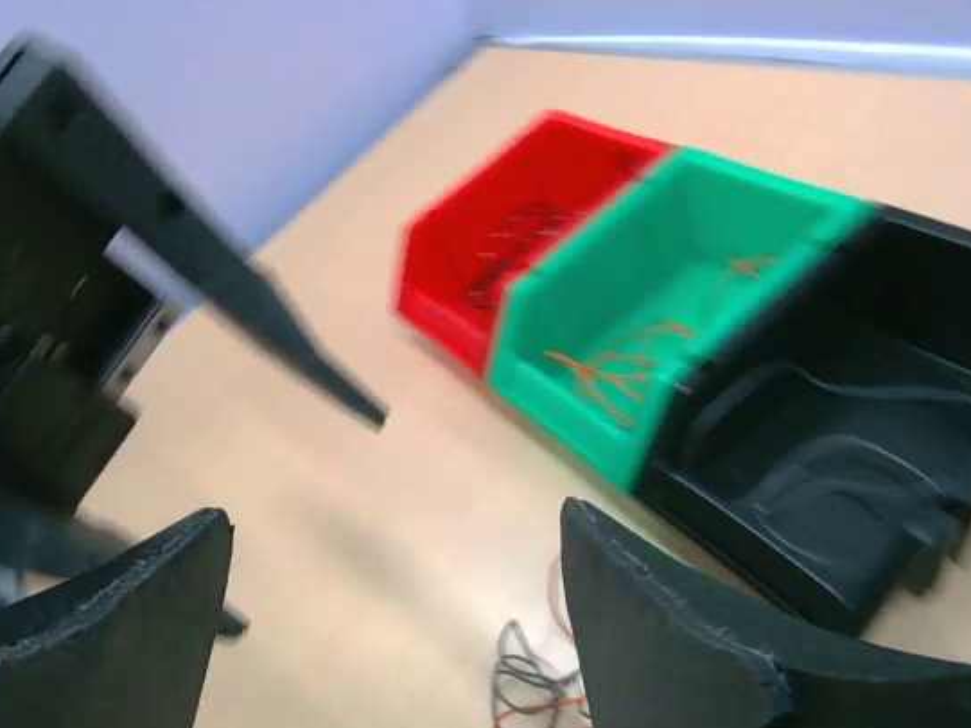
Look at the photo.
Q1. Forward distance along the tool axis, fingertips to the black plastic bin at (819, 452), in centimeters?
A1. Approx. 13.8 cm

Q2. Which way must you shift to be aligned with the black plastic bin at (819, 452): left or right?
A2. Right

